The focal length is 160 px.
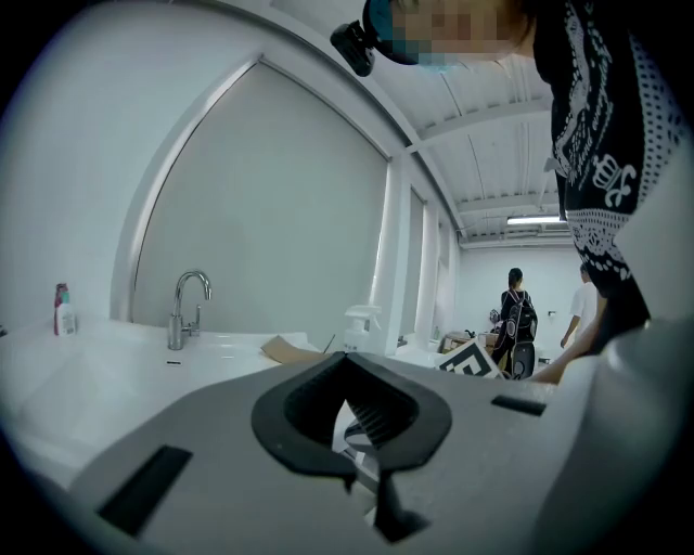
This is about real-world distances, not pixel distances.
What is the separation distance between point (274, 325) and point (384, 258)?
43.44 inches

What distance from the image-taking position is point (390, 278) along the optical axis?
141.8cm

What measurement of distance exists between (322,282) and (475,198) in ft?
10.668

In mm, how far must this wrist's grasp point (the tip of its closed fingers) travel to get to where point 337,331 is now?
1116

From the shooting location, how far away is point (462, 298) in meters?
2.778

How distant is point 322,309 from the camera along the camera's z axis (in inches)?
41.70

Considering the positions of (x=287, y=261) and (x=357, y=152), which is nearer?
(x=287, y=261)

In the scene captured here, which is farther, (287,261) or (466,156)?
(466,156)

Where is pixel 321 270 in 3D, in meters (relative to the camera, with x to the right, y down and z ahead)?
(-0.147, -0.029, 1.046)

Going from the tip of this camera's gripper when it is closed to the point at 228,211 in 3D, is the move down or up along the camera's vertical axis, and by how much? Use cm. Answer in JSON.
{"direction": "up", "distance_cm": 34.7}

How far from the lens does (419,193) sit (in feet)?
7.104

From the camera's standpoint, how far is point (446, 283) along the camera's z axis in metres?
2.538

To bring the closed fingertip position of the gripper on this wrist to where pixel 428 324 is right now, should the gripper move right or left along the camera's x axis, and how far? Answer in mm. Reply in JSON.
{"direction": "right", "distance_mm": 1163}

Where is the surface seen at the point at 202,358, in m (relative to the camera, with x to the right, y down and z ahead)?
(-0.439, 0.259, 0.372)

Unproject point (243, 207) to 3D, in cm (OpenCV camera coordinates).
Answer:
(-49.0, -32.9, 68.3)

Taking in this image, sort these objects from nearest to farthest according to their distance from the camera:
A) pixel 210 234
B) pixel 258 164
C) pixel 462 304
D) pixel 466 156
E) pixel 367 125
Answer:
pixel 210 234 → pixel 258 164 → pixel 367 125 → pixel 466 156 → pixel 462 304

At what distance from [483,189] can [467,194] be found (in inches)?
11.48

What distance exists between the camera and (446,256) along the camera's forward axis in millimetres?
2580

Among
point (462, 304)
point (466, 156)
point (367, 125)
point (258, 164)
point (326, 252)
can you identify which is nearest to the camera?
point (258, 164)

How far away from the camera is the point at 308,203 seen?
0.962m

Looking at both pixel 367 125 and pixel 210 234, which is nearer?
pixel 210 234

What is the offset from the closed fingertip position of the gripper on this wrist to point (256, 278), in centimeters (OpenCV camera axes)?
(-44.1, -3.8, 63.4)

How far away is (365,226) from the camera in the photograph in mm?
1390

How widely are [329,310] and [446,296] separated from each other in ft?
7.686

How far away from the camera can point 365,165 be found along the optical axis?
1.408 meters

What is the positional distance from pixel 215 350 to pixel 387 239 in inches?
59.13

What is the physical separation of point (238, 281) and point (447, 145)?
2.791 metres
